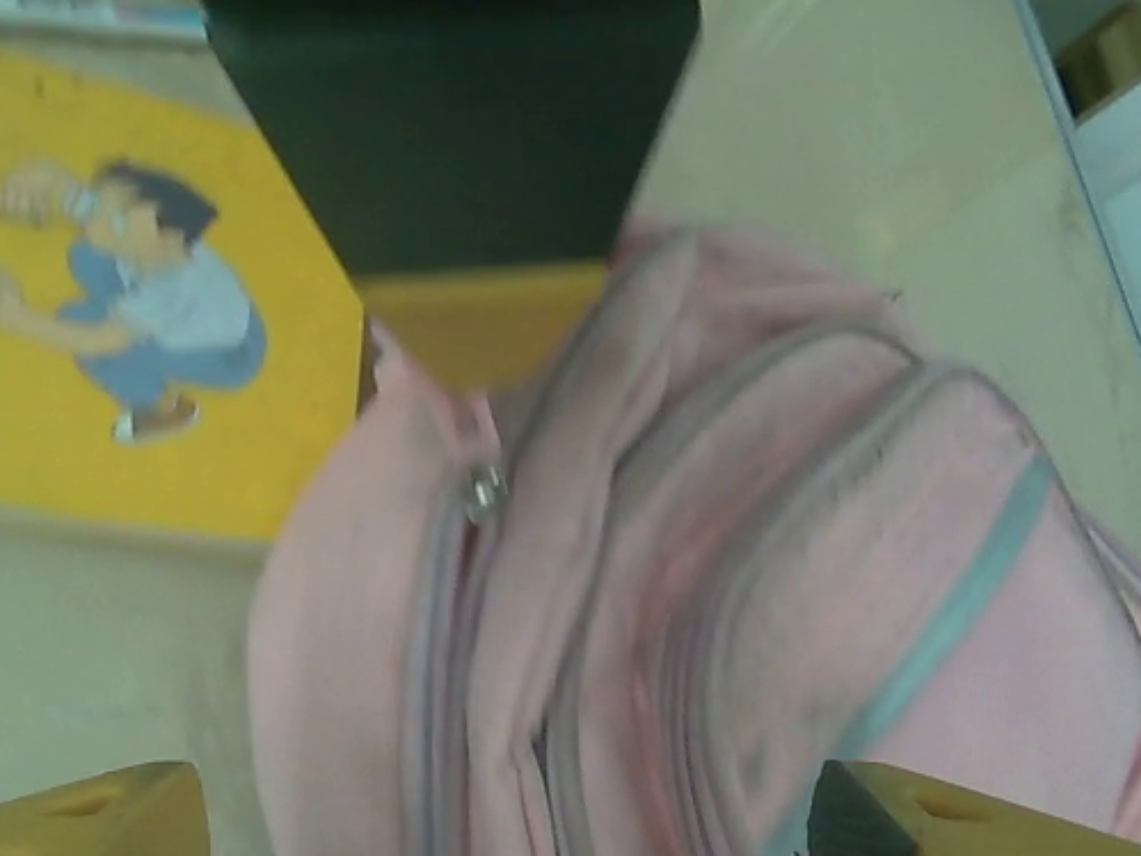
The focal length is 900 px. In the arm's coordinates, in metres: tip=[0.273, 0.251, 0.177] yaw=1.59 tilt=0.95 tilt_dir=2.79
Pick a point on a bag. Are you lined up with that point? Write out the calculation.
Bag: pixel (581, 616)
Where the gripper would land if lowered straight down: (225, 832)
Offset right in the picture ≈ 0.060 m
Offset up in the picture ≈ 0.045 m
Picture right, in the arm's axes = (cos(yaw), sin(yaw)) = (cos(1.59), sin(1.59)) = (-0.019, 1.000)
Picture up, in the arm's axes = (-sin(yaw), cos(yaw)) = (-1.000, -0.019)
Move = offset right × picture right + offset up × picture up = 0.060 × (-0.019, 1.000) + 0.045 × (-1.000, -0.019) = (-0.046, 0.059) m
New position = tip + move = (0.273, 0.251) + (-0.046, 0.059) = (0.227, 0.310) m
Length of the move = √((-0.046)² + 0.059²) = 0.075 m
Lined up (within 0.02 m)? 0.075 ≥ 0.02, so no
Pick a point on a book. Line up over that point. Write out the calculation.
Book: pixel (67, 300)
Where the gripper would land if lowered straight down: (225, 832)
Offset right in the picture ≈ -0.060 m
Offset up in the picture ≈ 0.135 m
Picture right, in the arm's axes = (cos(yaw), sin(yaw)) = (cos(1.59), sin(1.59)) = (-0.019, 1.000)
Picture up, in the arm's axes = (-sin(yaw), cos(yaw)) = (-1.000, -0.019)
Move = offset right × picture right + offset up × picture up = -0.060 × (-0.019, 1.000) + 0.135 × (-1.000, -0.019) = (-0.134, -0.063) m
New position = tip + move = (0.273, 0.251) + (-0.134, -0.063) = (0.139, 0.188) m
Length of the move = √((-0.134)² + (-0.063)²) = 0.148 m
Lined up to begin with (within 0.02 m)? 0.148 ≥ 0.02, so no
